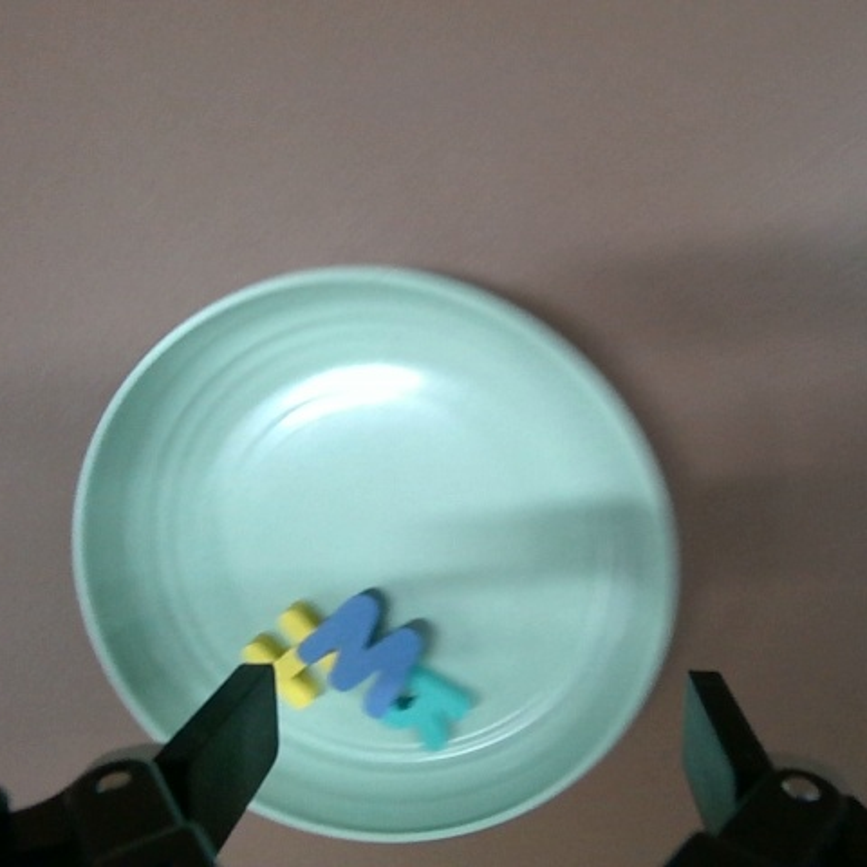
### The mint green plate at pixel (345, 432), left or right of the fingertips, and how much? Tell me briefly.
Close to 53 mm left.

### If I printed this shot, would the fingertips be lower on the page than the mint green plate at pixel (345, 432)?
Yes.

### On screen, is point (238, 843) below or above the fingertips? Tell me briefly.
In the frame, point (238, 843) is below the fingertips.

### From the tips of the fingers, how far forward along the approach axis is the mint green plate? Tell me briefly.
Around 86 mm forward.

